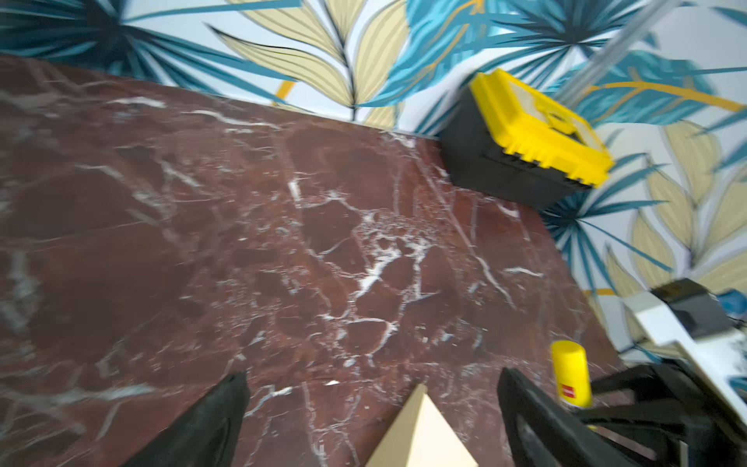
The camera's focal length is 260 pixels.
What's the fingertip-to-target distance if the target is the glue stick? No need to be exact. 24 centimeters.
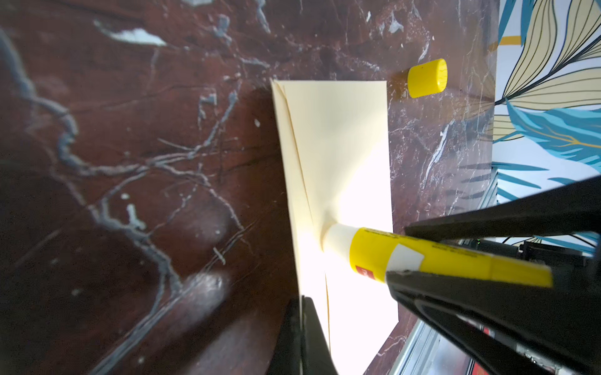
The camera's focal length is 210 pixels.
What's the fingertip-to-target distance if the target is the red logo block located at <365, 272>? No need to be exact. 4 centimeters.
